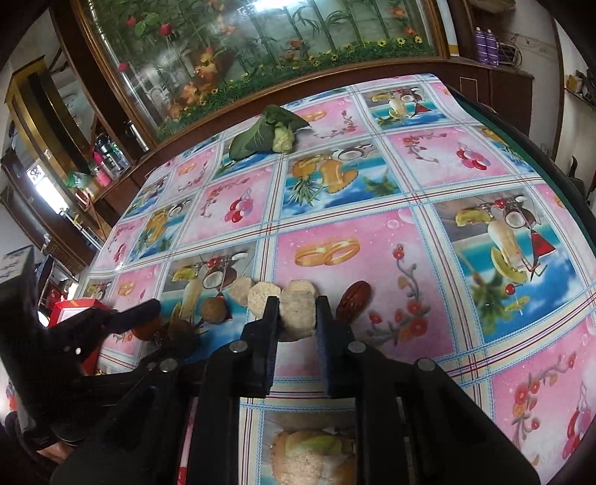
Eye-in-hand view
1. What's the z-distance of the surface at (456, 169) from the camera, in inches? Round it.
8 in
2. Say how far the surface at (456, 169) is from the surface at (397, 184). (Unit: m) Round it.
0.08 m
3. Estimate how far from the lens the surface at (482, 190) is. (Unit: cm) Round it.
16 cm
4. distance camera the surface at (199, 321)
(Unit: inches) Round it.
7 in
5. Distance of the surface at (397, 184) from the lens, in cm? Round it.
21 cm
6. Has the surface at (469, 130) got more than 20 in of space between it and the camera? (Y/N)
N
